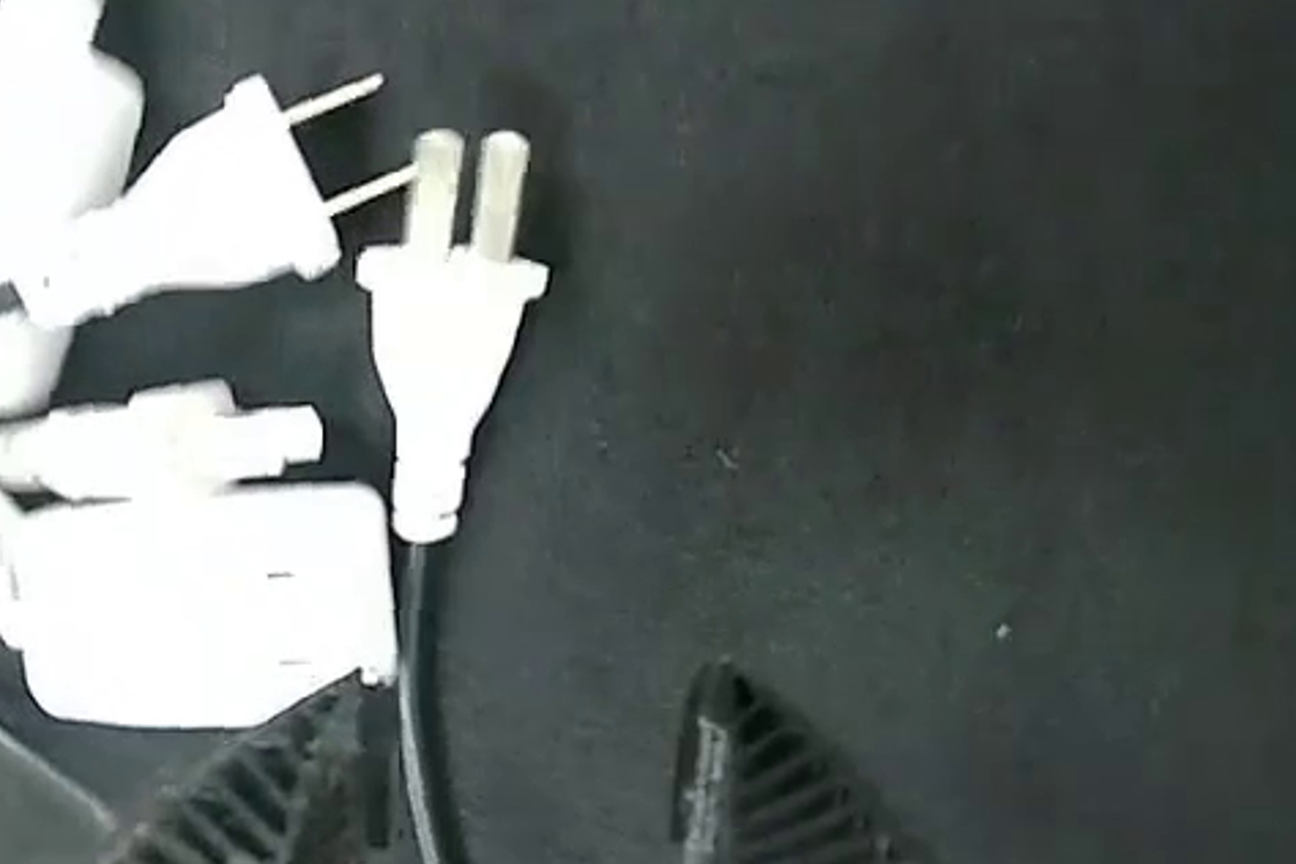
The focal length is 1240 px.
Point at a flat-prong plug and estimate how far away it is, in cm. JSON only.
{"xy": [444, 321], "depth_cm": 15.6}
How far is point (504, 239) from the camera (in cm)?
15.5
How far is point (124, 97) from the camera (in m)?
0.164
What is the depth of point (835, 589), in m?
0.169
